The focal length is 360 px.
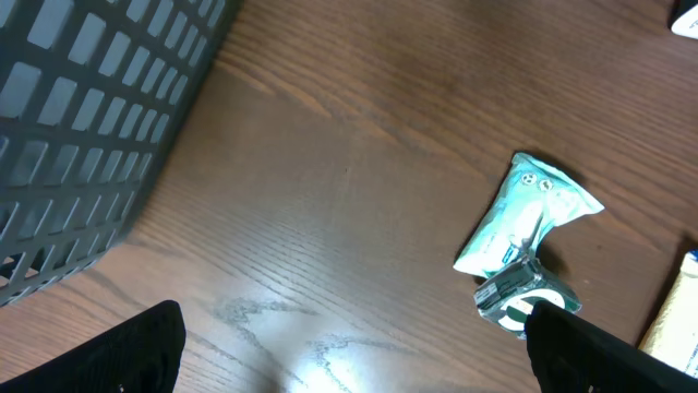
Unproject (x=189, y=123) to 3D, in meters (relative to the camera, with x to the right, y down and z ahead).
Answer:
(-0.157, -0.071, 0.341)

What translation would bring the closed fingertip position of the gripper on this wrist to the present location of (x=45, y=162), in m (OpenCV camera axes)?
(-0.160, -0.052, 0.089)

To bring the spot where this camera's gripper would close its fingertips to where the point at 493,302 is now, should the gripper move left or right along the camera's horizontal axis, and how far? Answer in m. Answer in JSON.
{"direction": "right", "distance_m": 0.124}

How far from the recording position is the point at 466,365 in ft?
1.13

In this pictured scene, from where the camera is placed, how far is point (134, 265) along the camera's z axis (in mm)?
346

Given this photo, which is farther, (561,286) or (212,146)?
(212,146)

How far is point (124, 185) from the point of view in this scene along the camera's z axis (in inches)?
11.20

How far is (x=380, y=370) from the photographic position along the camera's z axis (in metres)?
0.35

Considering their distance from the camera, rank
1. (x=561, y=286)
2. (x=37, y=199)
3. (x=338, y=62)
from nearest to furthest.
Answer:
(x=37, y=199)
(x=561, y=286)
(x=338, y=62)

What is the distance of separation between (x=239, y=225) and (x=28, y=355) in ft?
0.82

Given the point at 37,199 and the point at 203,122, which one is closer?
the point at 37,199

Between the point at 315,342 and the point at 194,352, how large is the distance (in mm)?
121

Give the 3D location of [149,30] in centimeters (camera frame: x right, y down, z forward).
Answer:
(-12.5, -10.4, 21.7)

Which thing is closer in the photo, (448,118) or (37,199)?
(37,199)

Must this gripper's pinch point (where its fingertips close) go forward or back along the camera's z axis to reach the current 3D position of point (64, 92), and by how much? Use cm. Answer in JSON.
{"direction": "forward", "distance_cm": 7.9}

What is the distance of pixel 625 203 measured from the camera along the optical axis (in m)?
0.34

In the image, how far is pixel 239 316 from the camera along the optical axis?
0.35 meters

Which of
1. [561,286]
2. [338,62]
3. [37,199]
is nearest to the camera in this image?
[37,199]

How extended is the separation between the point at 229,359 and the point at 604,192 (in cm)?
40.0

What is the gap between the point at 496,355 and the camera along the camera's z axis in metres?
0.34

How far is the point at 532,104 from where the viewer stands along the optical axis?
1.103ft

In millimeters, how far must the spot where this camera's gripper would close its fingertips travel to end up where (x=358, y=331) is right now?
268

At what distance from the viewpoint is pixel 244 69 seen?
1.111ft

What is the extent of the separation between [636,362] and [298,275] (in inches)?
11.93

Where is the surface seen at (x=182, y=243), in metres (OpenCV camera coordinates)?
(-0.165, 0.045, 0.344)

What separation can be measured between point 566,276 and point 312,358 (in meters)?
0.26

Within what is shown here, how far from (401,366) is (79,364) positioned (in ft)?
1.07
